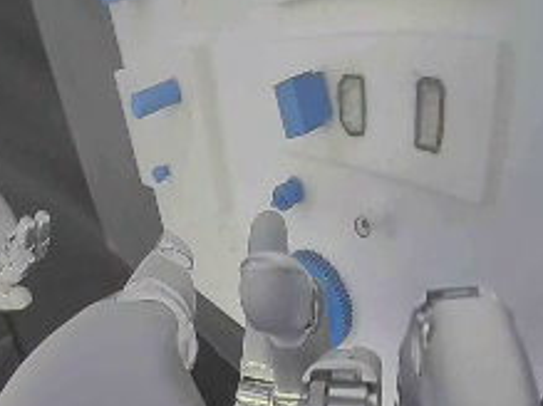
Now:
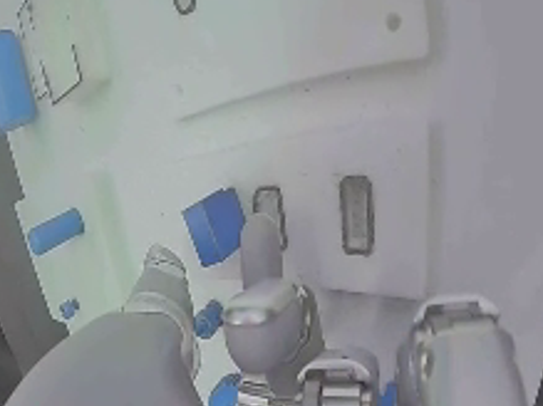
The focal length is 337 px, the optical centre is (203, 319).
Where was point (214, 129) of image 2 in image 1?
[310, 18]
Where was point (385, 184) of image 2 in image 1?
[457, 91]
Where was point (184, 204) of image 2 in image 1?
[277, 79]
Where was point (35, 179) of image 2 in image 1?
[137, 49]
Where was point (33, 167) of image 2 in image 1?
[135, 37]
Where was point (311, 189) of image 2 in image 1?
[391, 83]
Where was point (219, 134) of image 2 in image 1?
[314, 23]
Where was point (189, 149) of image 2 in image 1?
[286, 33]
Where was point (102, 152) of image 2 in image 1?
[205, 27]
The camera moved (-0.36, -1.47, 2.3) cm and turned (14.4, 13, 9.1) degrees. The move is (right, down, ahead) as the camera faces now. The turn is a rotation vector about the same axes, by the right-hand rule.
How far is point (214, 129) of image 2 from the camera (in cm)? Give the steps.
Match in image 1: (310, 18)
Lens distortion: too large to triangulate
Estimated depth ≈ 14.4 cm
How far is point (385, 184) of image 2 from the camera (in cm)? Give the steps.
Match in image 1: (457, 91)
Lens distortion: too large to triangulate
Estimated depth ≈ 10.3 cm
